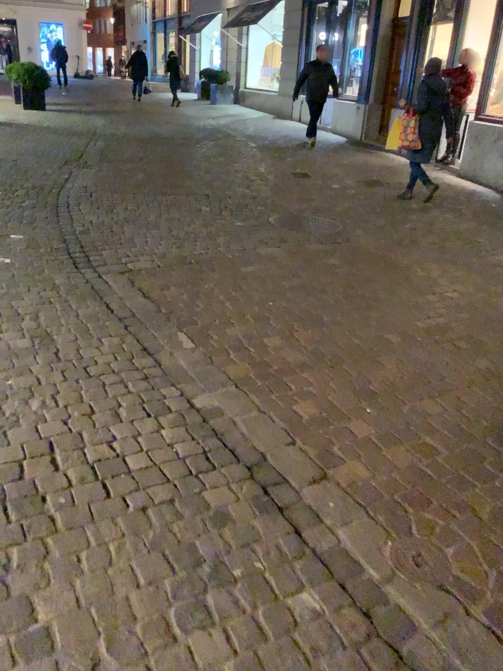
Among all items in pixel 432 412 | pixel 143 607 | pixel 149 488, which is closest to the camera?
pixel 143 607

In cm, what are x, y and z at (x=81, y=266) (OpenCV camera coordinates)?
(-115, -47, 389)

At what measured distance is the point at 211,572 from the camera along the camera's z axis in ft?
5.40

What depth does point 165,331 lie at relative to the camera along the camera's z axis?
3072 millimetres

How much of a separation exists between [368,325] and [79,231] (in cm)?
255

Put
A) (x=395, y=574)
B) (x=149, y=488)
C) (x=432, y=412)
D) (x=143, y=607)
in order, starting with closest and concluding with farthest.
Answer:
(x=143, y=607) → (x=395, y=574) → (x=149, y=488) → (x=432, y=412)

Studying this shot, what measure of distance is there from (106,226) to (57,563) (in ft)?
11.8

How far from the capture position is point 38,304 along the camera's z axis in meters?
3.26

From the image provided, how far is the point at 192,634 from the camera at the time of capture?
1457 millimetres

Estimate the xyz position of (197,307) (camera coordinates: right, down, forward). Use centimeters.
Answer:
(-32, -17, 340)

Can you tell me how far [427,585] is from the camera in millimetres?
1668

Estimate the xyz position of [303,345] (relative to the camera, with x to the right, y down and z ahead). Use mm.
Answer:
(273, 50, 3019)

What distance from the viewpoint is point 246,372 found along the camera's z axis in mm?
2728

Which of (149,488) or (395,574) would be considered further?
(149,488)

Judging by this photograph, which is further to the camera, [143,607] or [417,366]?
[417,366]

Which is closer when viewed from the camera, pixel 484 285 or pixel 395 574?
pixel 395 574

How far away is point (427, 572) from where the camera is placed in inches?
67.5

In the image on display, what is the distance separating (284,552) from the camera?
174 centimetres

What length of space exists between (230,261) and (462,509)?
8.72 ft

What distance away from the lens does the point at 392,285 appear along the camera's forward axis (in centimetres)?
400

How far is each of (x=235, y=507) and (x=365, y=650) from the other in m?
0.60

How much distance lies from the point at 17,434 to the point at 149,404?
1.73 feet

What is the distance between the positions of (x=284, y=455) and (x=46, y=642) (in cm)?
104
